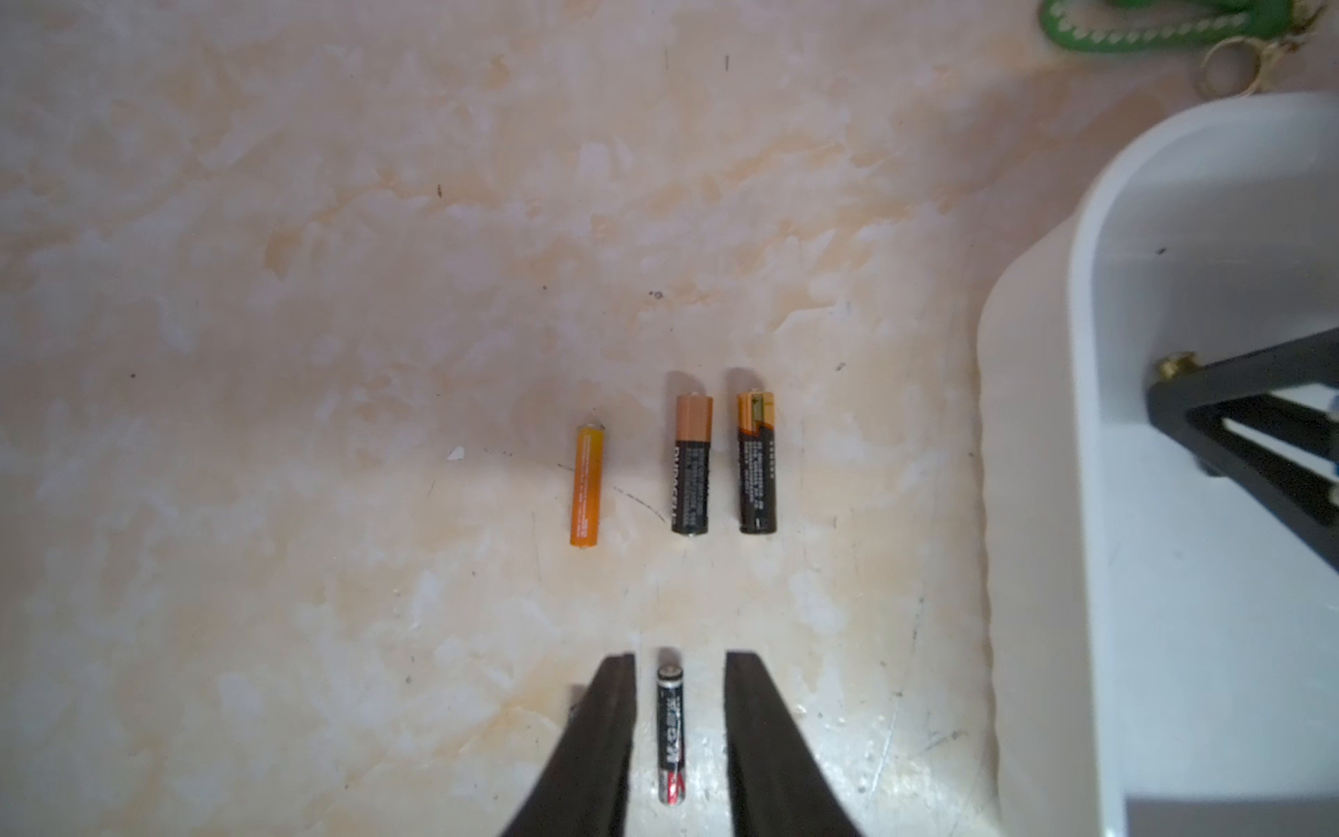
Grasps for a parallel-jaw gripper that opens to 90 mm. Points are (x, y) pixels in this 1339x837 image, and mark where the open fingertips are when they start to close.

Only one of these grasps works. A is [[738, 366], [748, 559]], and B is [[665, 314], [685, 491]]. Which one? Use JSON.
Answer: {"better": "A", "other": "misses"}

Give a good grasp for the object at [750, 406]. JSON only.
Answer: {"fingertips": [[750, 371], [757, 554]]}

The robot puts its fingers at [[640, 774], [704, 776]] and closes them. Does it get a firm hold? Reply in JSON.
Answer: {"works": true}

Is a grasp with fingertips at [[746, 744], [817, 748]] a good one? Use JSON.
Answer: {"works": false, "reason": "misses"}

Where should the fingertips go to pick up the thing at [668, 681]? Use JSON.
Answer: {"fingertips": [[630, 730], [713, 732]]}

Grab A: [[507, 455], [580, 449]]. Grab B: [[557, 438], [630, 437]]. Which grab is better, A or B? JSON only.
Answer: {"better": "B", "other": "finger_hits_object"}

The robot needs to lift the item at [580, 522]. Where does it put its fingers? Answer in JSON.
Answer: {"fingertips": [[549, 482], [629, 485]]}

